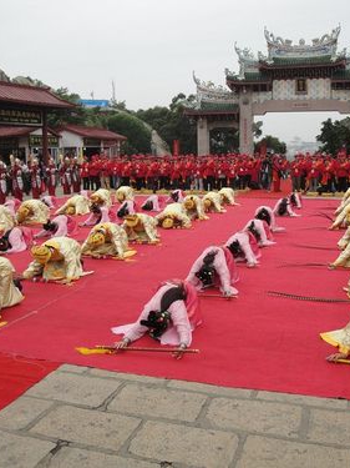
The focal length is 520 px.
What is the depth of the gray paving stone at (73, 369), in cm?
411.3
